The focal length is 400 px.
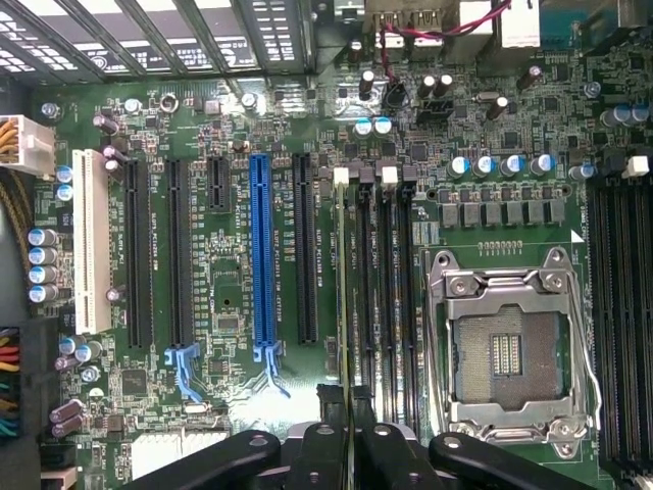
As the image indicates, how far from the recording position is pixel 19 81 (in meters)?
0.196

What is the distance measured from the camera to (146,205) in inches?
7.78

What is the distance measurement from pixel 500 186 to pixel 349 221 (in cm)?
7.7

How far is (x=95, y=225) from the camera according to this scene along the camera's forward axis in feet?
0.617

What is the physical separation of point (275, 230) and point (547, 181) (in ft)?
0.447

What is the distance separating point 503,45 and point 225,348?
186 millimetres

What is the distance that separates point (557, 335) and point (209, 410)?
173 mm

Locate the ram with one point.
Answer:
(344, 307)

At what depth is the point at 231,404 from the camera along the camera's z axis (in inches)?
7.71

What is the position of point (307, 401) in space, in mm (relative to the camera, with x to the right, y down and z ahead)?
(-9, 74, 195)

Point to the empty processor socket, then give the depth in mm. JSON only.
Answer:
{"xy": [508, 352], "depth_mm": 193}

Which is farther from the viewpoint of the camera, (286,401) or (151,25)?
(286,401)

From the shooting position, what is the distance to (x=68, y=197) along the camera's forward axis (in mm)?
191

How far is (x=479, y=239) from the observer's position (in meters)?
0.197

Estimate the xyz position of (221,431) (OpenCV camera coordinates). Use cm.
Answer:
(-5.1, 8.8, 19.5)

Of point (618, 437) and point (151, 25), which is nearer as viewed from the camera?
point (151, 25)

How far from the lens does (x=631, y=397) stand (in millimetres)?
193

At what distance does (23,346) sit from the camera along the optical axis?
176 millimetres

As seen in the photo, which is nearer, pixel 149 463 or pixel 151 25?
pixel 151 25
